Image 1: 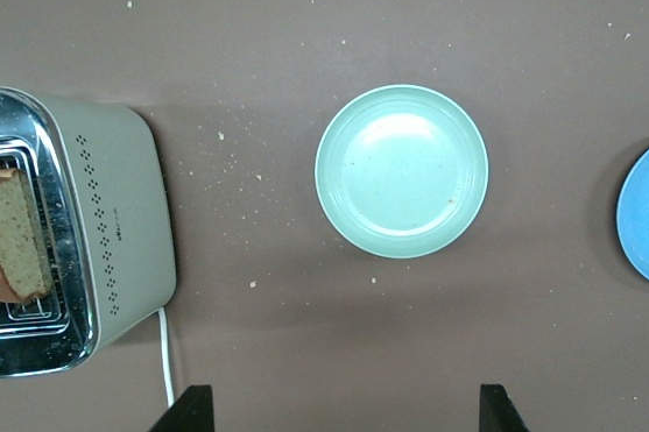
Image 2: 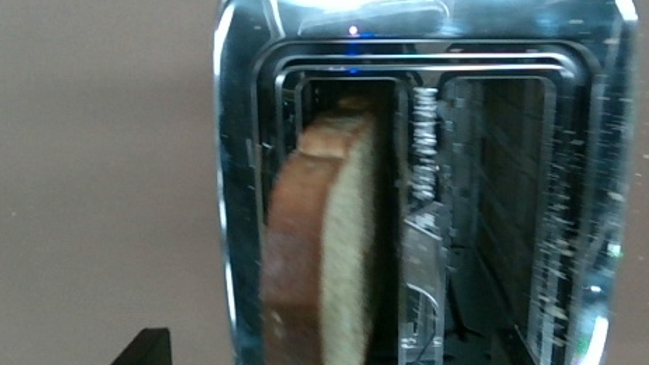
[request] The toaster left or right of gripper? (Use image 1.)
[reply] Left.
